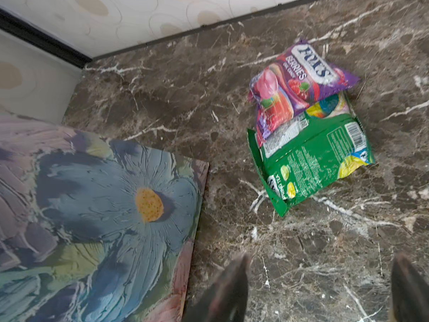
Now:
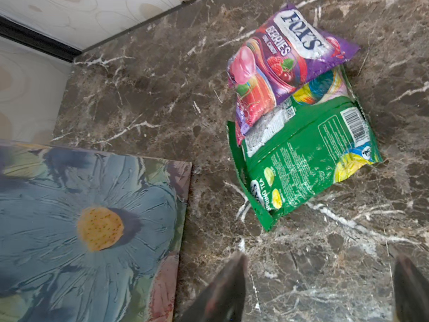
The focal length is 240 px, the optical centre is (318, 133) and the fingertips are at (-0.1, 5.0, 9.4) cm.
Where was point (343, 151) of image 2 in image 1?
[346, 154]
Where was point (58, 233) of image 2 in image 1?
[124, 202]
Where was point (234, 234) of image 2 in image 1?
[248, 223]
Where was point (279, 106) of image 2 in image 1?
[294, 118]
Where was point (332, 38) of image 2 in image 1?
[338, 69]
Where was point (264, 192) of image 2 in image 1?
[280, 185]
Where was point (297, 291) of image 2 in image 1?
[303, 268]
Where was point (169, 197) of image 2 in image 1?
[193, 189]
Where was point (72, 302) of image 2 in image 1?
[128, 260]
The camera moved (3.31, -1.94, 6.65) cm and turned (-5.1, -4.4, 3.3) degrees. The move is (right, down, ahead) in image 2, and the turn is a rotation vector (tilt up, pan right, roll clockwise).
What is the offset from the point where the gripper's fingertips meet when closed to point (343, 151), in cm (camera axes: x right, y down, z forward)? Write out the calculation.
Same point in image 1: (346, 154)
Lens distortion: small
Without the rotation = (346, 154) rotated by (5.1, 4.4, -3.3) degrees = (365, 131)
Parallax in x = 365 - 343 = 22 px
Pixels from centre = 365 - 318 = 47 px
Depth = (focal length * move right - pixels from centre * move ahead) / parallax = (240 * 3.31 - 47 * 6.65) / 22 = (794.4 - 312.55) / 22 = 481.85 / 22 = 21.9 cm
Right of the camera = (x - centre x) * depth / focal length = (343 - 318) * 21.9 / 240 = 2.3 cm
Down from the camera = (y - centre y) * depth / focal length = (151 - 133) * 21.9 / 240 = 1.6 cm
Offset = (right, down, depth) - fingertips = (2.3, 1.6, 21.9) - (-0.1, 5.0, 9.4) = (2.4, -3.4, 12.5) cm
If I closed now, would that point be between the fingertips? no
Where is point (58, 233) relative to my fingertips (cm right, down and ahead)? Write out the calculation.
Same point in image 1: (124, 202)
Lens distortion: small
Without the rotation = (124, 202) rotated by (5.1, 4.4, -3.3) degrees = (160, 186)
Parallax in x = 160 - 58 = 102 px
Pixels from centre = 160 - 318 = -158 px
Depth = (focal length * move right - pixels from centre * move ahead) / parallax = (240 * 3.31 - (-158) * 6.65) / 102 = (794.4 - (-1050.7)) / 102 = 1845.1 / 102 = 18.1 cm
Right of the camera ~ -19.7 cm
Down from the camera ~ 7.1 cm
Offset = (right, down, depth) - fingertips = (-19.7, 7.1, 18.1) - (-0.1, 5.0, 9.4) = (-19.6, 2.1, 8.7) cm
If I closed now, would that point be between the fingertips? no
